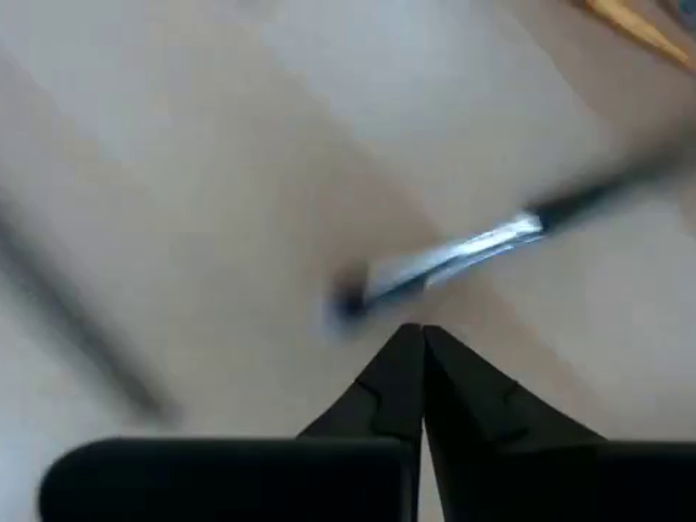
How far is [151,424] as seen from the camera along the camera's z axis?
117 millimetres

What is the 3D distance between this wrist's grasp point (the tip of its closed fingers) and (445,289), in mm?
14

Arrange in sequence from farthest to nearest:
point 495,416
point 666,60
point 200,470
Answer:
point 666,60 > point 495,416 > point 200,470

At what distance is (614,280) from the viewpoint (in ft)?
0.36

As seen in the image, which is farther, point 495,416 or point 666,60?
point 666,60

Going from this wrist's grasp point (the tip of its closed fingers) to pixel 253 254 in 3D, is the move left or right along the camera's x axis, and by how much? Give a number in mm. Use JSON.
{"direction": "left", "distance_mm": 39}

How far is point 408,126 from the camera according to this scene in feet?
0.35

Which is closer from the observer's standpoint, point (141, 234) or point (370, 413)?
point (370, 413)

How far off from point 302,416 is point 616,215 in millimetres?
91

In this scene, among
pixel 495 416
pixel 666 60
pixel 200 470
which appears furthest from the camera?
pixel 666 60

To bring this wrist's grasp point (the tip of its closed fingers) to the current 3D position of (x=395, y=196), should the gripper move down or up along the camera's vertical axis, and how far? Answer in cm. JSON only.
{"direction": "up", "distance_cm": 3.4}

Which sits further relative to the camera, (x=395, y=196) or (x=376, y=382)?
(x=395, y=196)

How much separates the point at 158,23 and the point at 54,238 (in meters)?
0.05

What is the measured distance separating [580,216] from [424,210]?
3.8 centimetres

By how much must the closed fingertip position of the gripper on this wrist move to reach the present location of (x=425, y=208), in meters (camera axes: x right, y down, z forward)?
(0.001, -0.031, 0.001)

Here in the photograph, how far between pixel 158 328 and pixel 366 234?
0.05 meters

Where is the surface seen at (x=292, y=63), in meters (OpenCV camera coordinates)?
(-0.012, -0.043, 0.104)

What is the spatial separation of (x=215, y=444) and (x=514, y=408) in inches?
1.77

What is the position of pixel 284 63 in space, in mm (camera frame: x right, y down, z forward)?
(-14, -43, 104)

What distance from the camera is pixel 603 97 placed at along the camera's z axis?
105 mm

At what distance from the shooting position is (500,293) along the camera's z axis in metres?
0.11

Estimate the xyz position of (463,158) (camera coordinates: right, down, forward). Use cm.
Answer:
(2.7, -2.3, 10.7)

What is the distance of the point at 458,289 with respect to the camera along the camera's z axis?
112 mm

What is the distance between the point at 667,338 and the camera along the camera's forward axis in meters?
0.11

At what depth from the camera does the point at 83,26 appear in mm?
103

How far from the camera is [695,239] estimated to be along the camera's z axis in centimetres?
11.0
